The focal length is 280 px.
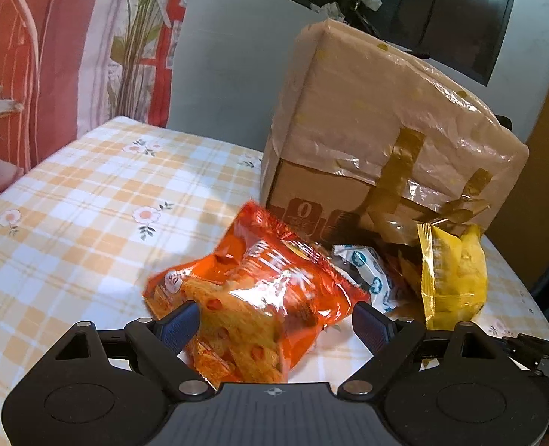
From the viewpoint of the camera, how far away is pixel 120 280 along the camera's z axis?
199mm

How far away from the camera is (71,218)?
231mm

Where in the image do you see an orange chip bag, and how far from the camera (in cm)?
(251, 299), 14.7 cm

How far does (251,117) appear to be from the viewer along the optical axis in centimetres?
137.9

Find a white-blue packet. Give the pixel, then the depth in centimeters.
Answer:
[371, 277], 24.4 centimeters

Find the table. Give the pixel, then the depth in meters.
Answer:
[76,209], 0.243 meters

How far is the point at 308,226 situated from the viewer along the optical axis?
0.962 ft

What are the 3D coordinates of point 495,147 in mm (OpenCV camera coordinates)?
(245, -88, 229)

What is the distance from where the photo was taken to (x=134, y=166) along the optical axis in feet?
1.126

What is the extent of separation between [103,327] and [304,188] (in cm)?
21.4

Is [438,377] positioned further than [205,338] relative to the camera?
No

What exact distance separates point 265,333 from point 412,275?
202mm

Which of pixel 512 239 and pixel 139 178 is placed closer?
pixel 139 178

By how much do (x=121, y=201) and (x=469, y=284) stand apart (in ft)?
1.205

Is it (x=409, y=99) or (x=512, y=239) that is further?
(x=512, y=239)

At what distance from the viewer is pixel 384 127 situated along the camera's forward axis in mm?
230

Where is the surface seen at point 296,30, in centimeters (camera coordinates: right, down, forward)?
(11.5, -102.2, 121.5)

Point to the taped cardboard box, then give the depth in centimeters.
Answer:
(386, 135), 23.4 centimeters

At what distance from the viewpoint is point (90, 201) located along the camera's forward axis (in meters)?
0.261

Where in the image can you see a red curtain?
(20, 78)

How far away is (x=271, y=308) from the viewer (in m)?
0.147

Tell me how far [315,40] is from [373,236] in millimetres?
211
